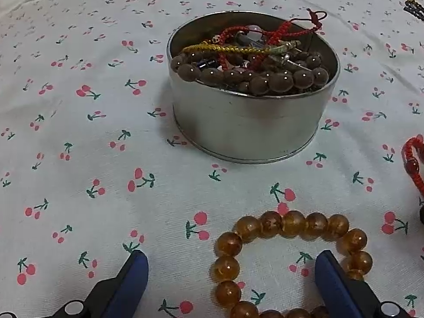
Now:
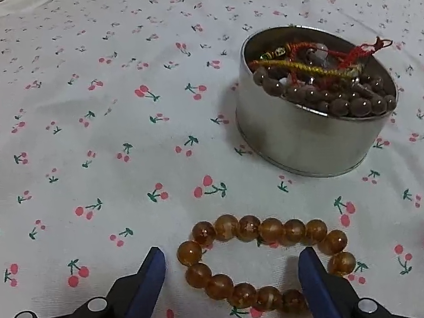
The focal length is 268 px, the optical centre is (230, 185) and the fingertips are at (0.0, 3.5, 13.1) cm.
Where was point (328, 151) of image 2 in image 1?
[261, 135]
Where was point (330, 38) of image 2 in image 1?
[270, 20]
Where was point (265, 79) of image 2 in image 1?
[181, 65]
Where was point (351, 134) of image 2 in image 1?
[280, 114]
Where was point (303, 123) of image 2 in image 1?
[228, 107]
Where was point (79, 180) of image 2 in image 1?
[28, 182]
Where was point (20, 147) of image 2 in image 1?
out of view
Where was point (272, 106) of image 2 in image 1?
[196, 93]
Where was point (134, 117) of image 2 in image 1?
[75, 117]
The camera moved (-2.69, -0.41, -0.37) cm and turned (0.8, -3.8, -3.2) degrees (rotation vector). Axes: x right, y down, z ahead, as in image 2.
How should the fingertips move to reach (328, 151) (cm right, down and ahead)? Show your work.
Same point in image 1: (261, 135)
Lens distortion: too large to triangulate
Estimated depth ≈ 13.4 cm
Right of the camera ≈ 5.2 cm
Down from the camera ≈ -1.8 cm
From the fingertips = (right, down, depth) - fingertips = (5.2, -1.8, 13.4) - (0.0, 3.5, 13.1) = (5.2, -5.3, 0.3) cm
Would the fingertips close on that exact spot? no
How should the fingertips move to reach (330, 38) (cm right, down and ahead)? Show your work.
Same point in image 1: (270, 20)
Lens distortion: too large to triangulate
Estimated depth ≈ 16.1 cm
Right of the camera ≈ 7.2 cm
Down from the camera ≈ -10.5 cm
From the fingertips = (right, down, depth) - fingertips = (7.2, -10.5, 16.1) - (0.0, 3.5, 13.1) = (7.2, -14.0, 3.0) cm
Would the fingertips close on that exact spot? no
